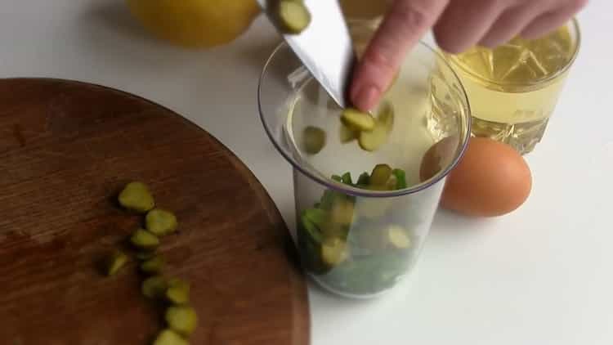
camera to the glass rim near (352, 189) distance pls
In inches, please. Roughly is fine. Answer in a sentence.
In this image, the depth of the glass rim near (352, 189) is roughly 20 in.
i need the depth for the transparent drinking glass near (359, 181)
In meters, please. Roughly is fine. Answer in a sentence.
The transparent drinking glass near (359, 181) has a depth from the camera of 0.54 m.
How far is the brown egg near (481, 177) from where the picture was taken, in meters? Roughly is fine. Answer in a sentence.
The brown egg near (481, 177) has a depth from the camera of 0.57 m.
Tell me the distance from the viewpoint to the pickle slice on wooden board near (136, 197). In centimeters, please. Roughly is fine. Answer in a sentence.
Along the camera's viewing axis, the pickle slice on wooden board near (136, 197) is 57 cm out.
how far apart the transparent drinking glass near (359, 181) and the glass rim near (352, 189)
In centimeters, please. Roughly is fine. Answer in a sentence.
Taking depth into account, the transparent drinking glass near (359, 181) and the glass rim near (352, 189) are 4 cm apart.
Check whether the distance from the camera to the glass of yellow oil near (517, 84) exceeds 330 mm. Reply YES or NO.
YES
